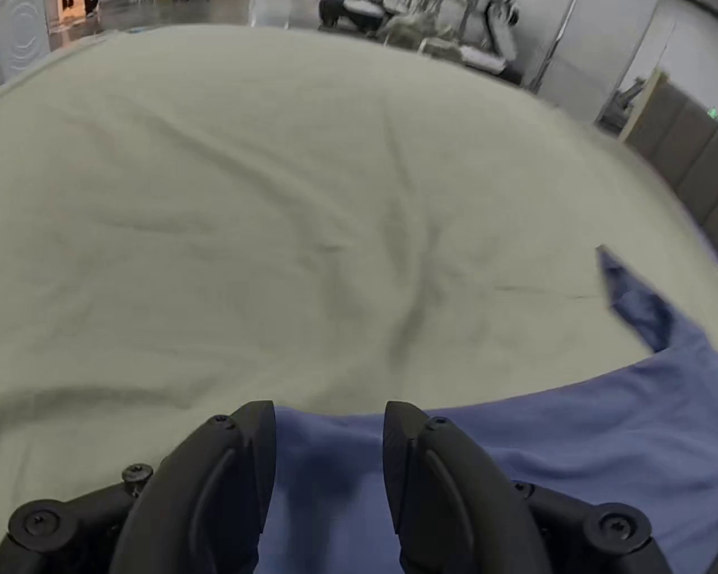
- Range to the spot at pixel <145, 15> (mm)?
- Approx. 2739 mm
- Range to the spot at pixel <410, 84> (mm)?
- Approx. 470 mm
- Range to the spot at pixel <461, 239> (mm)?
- Approx. 241 mm
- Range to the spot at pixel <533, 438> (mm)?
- Approx. 145 mm
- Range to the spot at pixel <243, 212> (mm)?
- Approx. 204 mm
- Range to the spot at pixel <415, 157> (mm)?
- Approx. 302 mm
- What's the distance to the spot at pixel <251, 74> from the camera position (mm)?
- Approx. 364 mm
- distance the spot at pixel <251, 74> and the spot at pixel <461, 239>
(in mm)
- Approx. 370 mm
